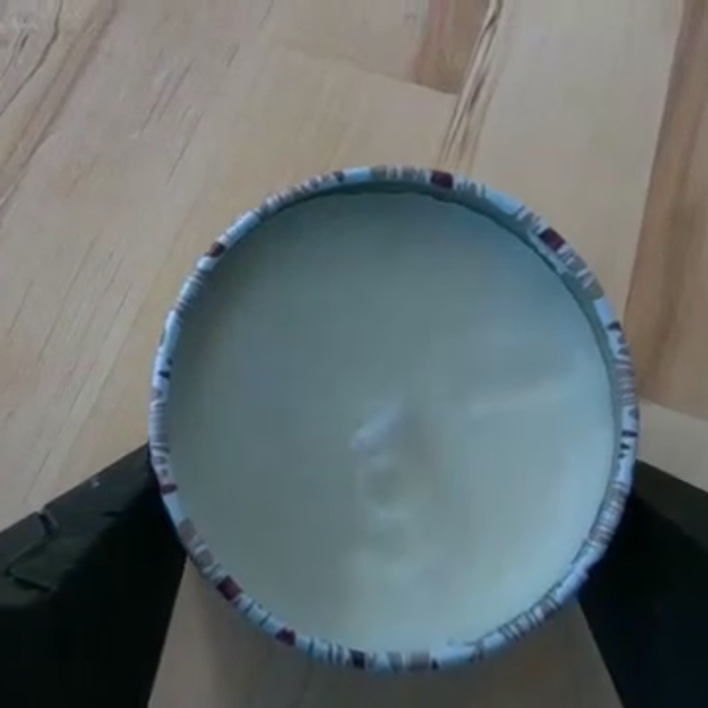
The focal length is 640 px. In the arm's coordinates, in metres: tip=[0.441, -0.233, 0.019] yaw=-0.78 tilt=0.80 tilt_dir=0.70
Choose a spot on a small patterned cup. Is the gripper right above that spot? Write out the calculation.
Small patterned cup: at (394, 412)
Where the gripper would land: (367, 471)
Gap right in the image ≈ 0.000 m
Gap up in the image ≈ 0.001 m
Image right, in the arm's axes = (cos(yaw), sin(yaw)) = (cos(-0.78), sin(-0.78)) = (0.711, -0.703)
Image up, in the arm's axes = (-sin(yaw), cos(yaw)) = (0.703, 0.711)
Move = gap right × image right + gap up × image up = 0.000 × (0.711, -0.703) + 0.001 × (0.703, 0.711) = (0.001, 0.001) m
Goal = tip + move = (0.441, -0.233) + (0.001, 0.001) = (0.442, -0.232) m
Distance to move = √(0.001² + 0.001²) = 0.001 m
Lined up (within 0.02 m)? 0.001 < 0.02, so yes
